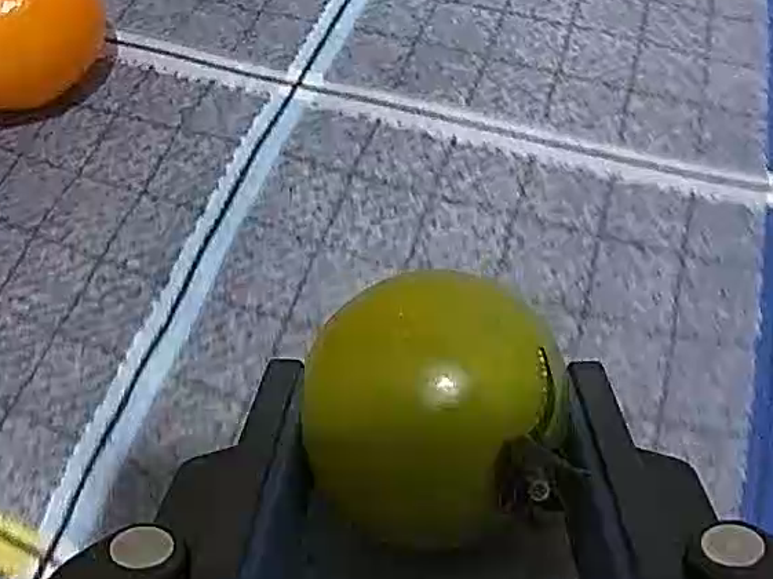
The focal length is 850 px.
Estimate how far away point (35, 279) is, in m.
0.145
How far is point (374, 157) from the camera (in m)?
0.165
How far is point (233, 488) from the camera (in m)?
0.084
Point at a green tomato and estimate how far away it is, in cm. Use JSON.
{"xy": [431, 405], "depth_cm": 9.2}
